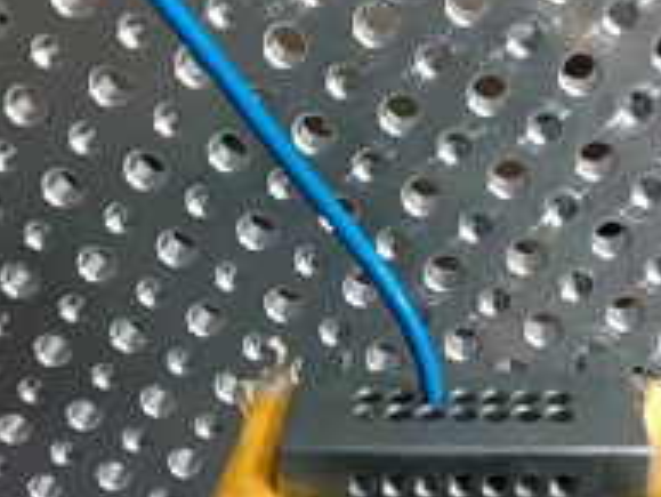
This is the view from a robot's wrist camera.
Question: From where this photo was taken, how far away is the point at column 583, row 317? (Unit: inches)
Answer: About 9.6 in from the camera.

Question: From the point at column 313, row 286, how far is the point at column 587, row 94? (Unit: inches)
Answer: Straight line: 3.1 in.

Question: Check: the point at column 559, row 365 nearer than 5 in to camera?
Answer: nope

